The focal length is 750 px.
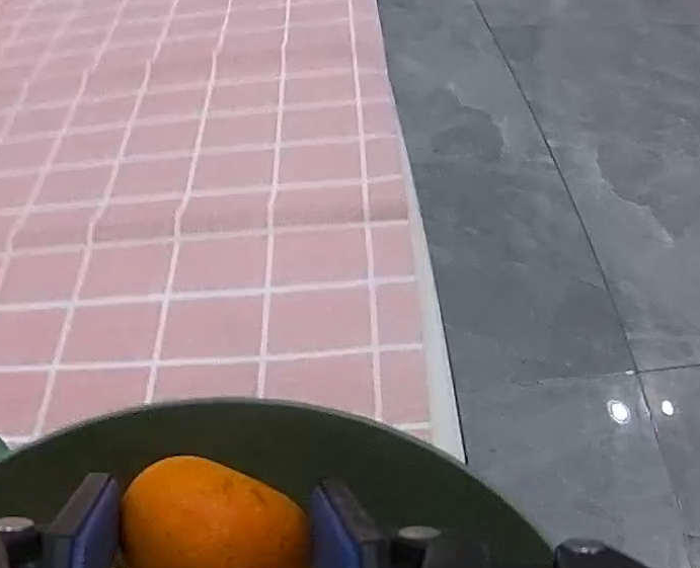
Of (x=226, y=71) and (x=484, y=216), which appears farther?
(x=484, y=216)

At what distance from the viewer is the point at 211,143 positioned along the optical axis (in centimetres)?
43.0

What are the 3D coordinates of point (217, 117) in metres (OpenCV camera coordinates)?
(-0.079, -0.102, 0.450)

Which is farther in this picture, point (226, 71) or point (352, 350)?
point (226, 71)

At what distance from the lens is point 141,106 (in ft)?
1.534

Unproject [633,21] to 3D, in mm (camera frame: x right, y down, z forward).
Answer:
(582, -517, 1380)

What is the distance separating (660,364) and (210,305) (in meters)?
0.635

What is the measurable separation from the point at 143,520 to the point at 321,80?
38.6 centimetres

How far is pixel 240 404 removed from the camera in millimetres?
199

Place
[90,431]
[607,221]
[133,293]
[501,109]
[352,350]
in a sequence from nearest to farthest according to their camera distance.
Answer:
1. [90,431]
2. [352,350]
3. [133,293]
4. [607,221]
5. [501,109]

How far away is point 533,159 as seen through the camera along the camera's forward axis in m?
1.079

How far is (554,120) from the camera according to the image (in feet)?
3.755

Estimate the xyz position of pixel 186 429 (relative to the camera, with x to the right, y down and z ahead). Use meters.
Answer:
(-0.044, 0.040, 0.201)

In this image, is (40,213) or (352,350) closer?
(352,350)

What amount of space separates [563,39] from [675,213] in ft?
1.635

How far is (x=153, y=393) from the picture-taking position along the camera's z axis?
1.003ft

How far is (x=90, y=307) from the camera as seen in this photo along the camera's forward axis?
343mm

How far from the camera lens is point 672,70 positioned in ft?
4.092

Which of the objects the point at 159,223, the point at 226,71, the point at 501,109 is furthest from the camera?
the point at 501,109

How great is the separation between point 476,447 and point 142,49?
0.497 meters

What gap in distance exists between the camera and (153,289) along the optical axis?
1.143 ft

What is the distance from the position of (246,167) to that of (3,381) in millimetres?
176

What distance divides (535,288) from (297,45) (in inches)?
19.80
